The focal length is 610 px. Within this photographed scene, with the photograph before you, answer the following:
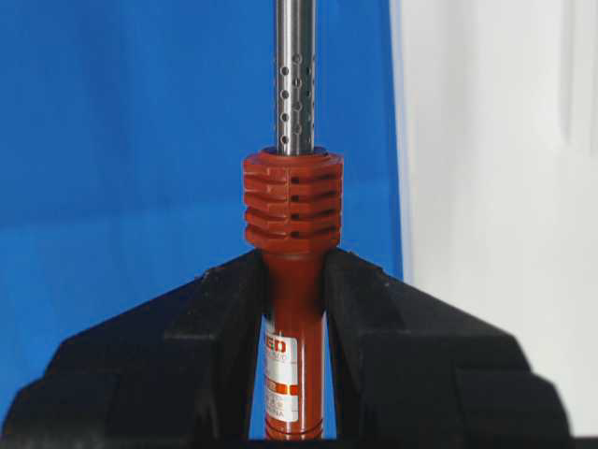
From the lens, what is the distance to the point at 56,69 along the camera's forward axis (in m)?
0.26

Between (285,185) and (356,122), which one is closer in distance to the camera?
(285,185)

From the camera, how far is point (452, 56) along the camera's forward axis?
0.951 feet

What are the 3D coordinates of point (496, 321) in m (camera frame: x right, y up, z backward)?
(0.110, -0.048, -0.332)

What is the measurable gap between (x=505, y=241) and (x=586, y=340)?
8.1cm

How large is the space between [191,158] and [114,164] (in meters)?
0.04

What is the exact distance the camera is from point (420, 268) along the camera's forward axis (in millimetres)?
318

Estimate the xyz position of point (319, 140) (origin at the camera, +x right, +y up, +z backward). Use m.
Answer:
(0.011, 0.044, -0.290)

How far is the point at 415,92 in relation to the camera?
0.29m

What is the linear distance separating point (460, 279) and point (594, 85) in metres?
0.12

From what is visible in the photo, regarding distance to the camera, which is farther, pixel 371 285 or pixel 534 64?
pixel 534 64

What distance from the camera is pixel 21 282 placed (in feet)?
0.94

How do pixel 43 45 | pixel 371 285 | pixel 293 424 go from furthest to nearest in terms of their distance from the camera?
pixel 43 45, pixel 293 424, pixel 371 285

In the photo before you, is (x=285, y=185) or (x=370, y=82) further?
(x=370, y=82)

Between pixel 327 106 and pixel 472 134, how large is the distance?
7.5cm

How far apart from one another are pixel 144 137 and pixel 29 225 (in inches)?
2.65

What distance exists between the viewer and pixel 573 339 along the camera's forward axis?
0.34 metres

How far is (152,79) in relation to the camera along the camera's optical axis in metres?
0.27

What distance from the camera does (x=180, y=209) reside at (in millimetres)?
289

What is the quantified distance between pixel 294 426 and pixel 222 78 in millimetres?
170

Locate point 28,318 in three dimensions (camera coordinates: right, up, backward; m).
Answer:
(-0.128, -0.041, -0.292)

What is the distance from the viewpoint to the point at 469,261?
1.051 feet

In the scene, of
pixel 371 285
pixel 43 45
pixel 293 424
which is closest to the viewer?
pixel 371 285
